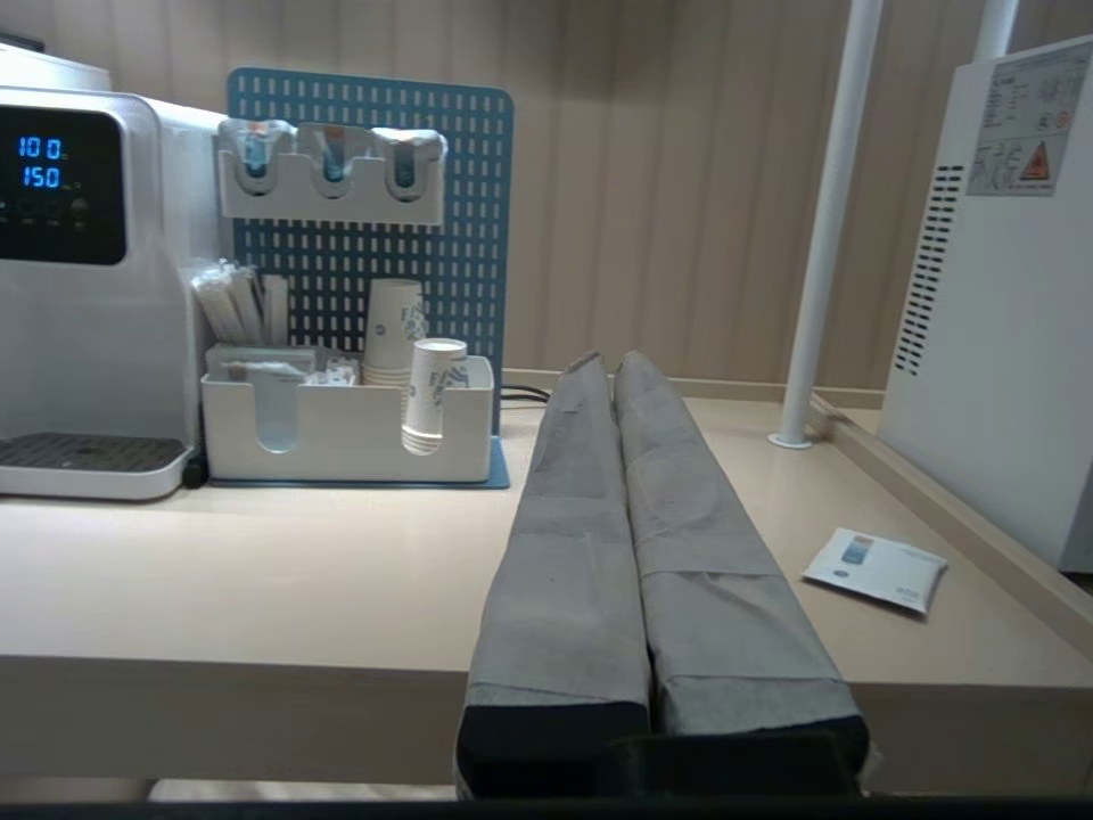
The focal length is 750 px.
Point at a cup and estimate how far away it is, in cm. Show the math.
Position in the image: (396, 303)
Endpoints: (365, 329), (425, 335)
Apparent size = sqrt((425 - 365)**2 + (335 - 329)**2) = 60 px
Actual size ~ 6.3 cm
Distance from the camera = focal length * actual size / apparent size = 750 * 6.3 / 60 = 78.8 cm
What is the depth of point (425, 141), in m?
0.705
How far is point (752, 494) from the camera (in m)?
0.806
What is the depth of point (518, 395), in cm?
106.7
